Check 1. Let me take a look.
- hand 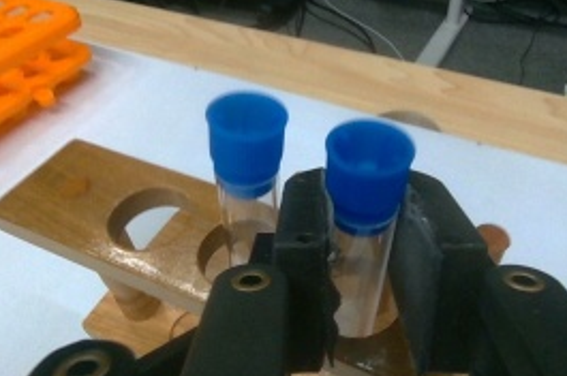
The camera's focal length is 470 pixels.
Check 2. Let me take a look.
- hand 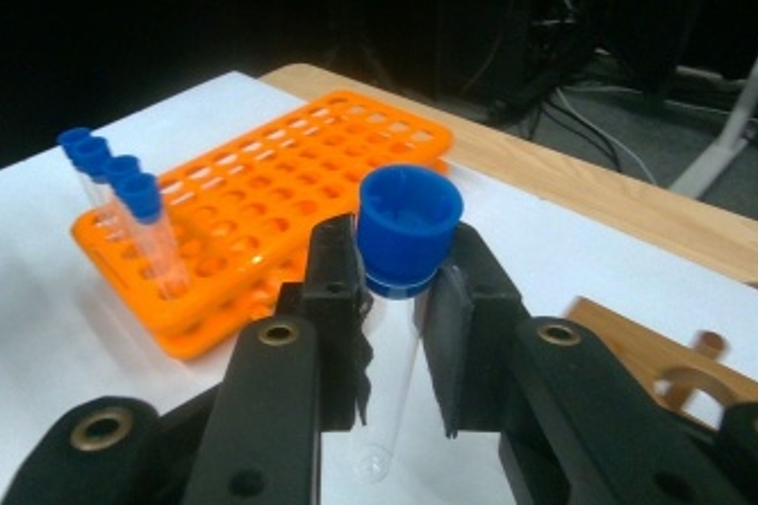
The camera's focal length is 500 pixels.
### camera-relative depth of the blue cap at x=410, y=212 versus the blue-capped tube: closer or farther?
closer

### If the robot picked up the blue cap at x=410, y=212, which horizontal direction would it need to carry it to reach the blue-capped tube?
left

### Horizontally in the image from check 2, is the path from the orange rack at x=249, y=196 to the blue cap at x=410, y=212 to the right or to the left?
right

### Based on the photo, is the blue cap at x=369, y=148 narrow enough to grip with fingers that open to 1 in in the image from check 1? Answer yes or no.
Yes

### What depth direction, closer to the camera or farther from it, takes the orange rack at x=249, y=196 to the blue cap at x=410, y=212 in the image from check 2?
closer

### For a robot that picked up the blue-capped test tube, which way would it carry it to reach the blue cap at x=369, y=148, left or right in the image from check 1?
right

